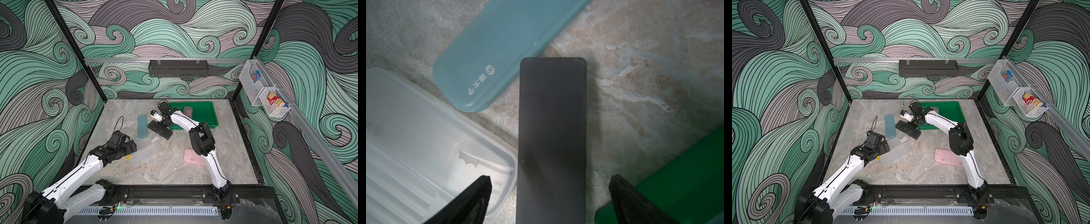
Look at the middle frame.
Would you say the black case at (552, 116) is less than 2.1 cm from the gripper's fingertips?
no
